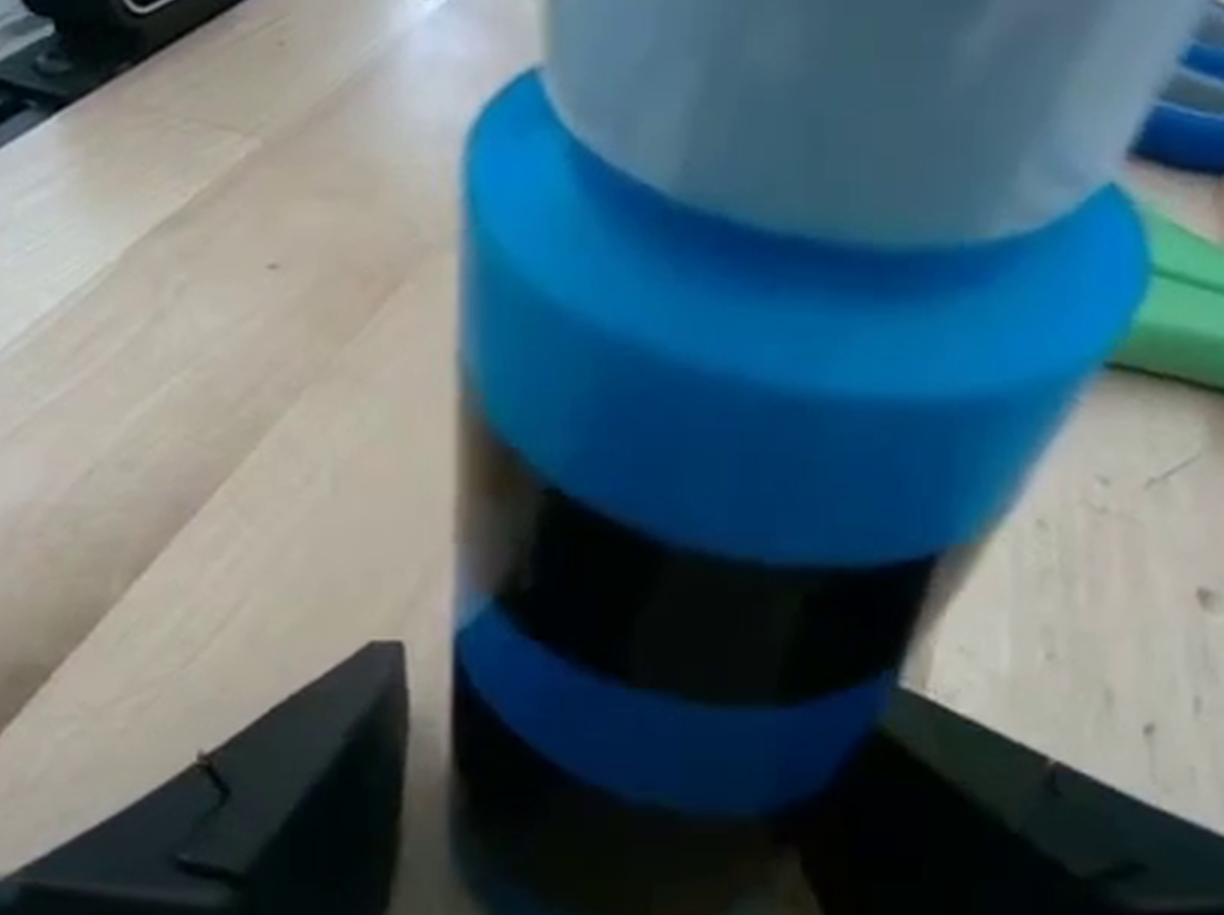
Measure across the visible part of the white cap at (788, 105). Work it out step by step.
Real size ≈ 2.8 cm
Opposite edges: (554, 105), (1149, 105)
Apparent size = 1149 − 554 = 595 px
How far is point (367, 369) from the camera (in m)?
0.14
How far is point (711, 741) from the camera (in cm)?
6.6
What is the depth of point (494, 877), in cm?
8.9
